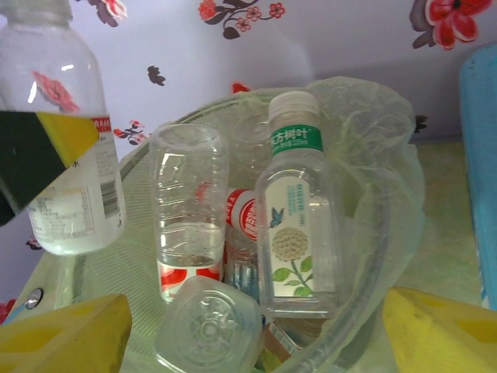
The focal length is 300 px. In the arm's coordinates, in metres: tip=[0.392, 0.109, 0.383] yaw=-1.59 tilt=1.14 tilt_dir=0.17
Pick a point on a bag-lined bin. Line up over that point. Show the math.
Bag-lined bin: pixel (388, 234)
Where the gripper would land: (319, 352)
Gap right in the image: about 0.050 m
Gap up in the image: about 0.060 m
Image right, in the arm's axes = (cos(yaw), sin(yaw)) = (cos(-1.59), sin(-1.59)) = (-0.019, -1.000)
Image up, in the arm's axes = (-sin(yaw), cos(yaw)) = (1.000, -0.019)
Move = gap right * image right + gap up * image up = 0.050 * (-0.019, -1.000) + 0.060 * (1.000, -0.019) = (0.059, -0.051) m
Target = tip + move = (0.392, 0.109) + (0.059, -0.051) = (0.451, 0.058) m
Length of the move = sqrt(0.059^2 + (-0.051)^2) = 0.078 m
Lined up before the move (within 0.02 m)? 0.078 >= 0.02, so no
